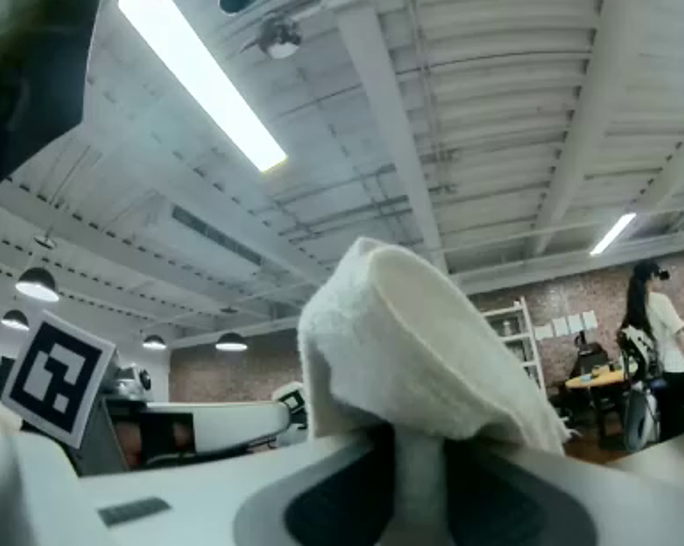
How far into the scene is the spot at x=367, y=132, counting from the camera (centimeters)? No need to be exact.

~207 centimeters

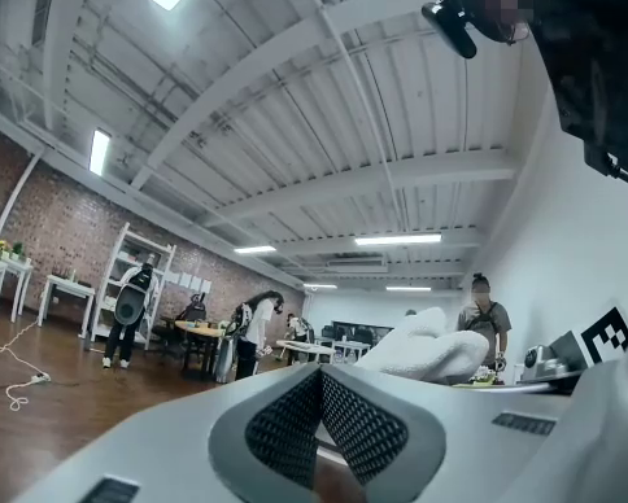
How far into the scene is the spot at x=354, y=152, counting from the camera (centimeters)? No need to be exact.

~210 centimeters

